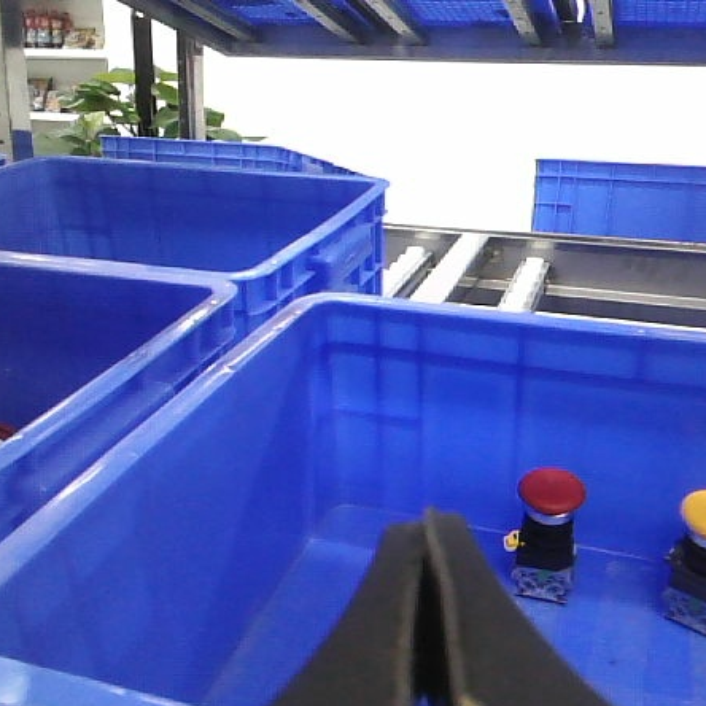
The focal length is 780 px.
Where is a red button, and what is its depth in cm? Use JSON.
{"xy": [550, 488], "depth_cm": 43.7}
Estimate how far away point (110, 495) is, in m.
0.305
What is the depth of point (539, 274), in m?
1.018
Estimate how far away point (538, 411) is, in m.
0.467
